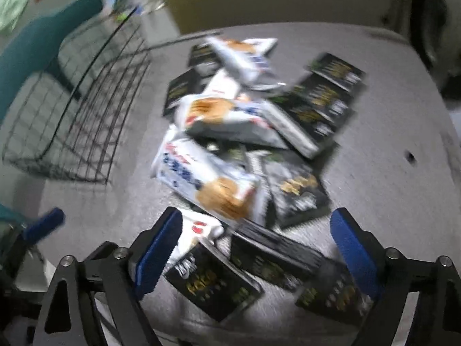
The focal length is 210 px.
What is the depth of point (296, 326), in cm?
13.0
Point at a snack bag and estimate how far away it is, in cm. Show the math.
Location: (200, 115)
Opposite edges: (229, 140), (234, 100)
Apparent size = √((234 − 229)² + (140 − 100)²) = 40 px
Real size ≈ 3.9 cm
Depth = focal length × real size / apparent size = 210 × 3.9 / 40 = 20.5 cm
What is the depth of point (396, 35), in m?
0.278
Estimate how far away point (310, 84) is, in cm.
21.9
